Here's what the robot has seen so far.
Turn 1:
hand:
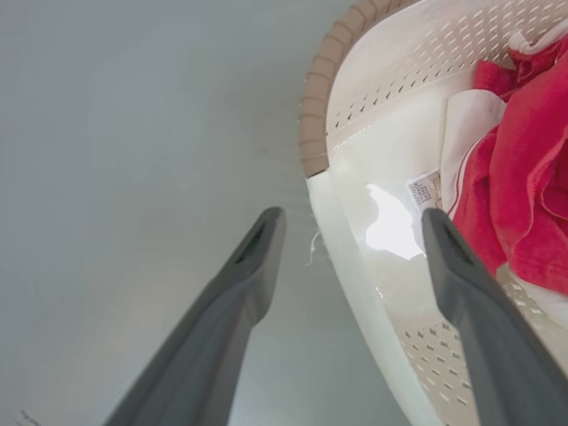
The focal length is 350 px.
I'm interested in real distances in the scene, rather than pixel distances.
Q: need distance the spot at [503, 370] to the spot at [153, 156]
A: 25.3cm.
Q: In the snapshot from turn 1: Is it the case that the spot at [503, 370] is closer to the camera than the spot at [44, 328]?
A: Yep.
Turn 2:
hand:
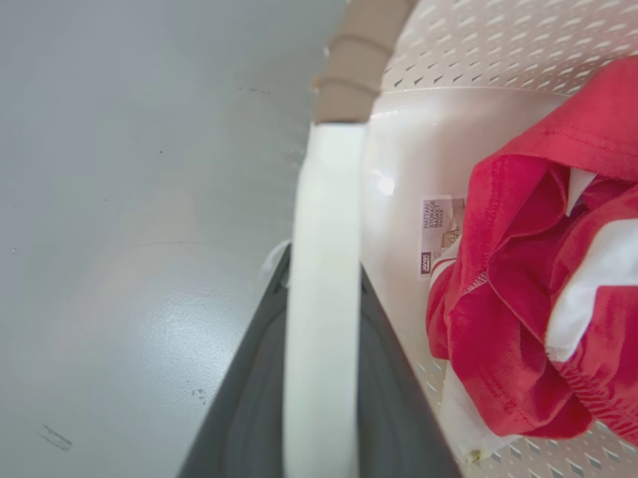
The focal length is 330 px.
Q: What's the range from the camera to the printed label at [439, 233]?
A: 18.3cm.
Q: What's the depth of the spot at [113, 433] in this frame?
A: 20.3cm.
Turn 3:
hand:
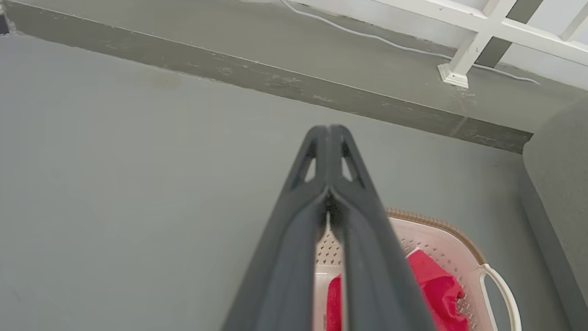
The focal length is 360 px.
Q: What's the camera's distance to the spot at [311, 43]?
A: 84.1cm.
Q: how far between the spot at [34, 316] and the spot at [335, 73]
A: 64.8cm.
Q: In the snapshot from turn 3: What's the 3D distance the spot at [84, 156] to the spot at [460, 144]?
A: 78.5cm.
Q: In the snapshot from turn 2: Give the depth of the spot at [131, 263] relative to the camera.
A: 18.9cm.
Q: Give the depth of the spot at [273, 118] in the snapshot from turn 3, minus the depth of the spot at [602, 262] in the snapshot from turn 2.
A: 63.7cm.
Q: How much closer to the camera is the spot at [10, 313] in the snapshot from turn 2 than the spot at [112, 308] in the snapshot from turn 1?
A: 8.0cm.
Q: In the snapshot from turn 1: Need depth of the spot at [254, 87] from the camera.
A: 26.9cm.
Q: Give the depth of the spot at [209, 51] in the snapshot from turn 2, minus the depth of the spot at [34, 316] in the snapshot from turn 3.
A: -28.8cm.
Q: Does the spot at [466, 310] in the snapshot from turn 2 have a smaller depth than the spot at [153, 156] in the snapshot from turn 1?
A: Yep.
